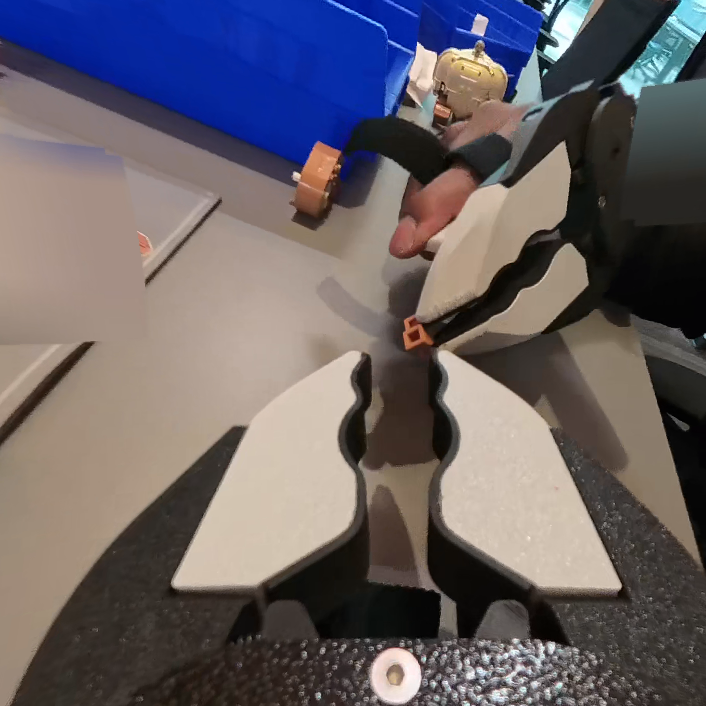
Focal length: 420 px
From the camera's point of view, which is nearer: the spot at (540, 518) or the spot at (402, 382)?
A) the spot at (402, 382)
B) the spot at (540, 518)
B
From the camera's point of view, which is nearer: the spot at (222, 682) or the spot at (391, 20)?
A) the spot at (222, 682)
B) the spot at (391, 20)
A
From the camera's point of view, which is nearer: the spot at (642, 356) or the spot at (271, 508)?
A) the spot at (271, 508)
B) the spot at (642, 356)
A
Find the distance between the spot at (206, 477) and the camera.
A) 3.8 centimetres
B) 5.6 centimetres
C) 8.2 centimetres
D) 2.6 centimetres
C
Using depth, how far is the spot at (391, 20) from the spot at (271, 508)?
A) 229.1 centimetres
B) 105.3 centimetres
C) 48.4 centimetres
C
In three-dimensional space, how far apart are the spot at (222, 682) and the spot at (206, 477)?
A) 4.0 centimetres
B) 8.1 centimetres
A
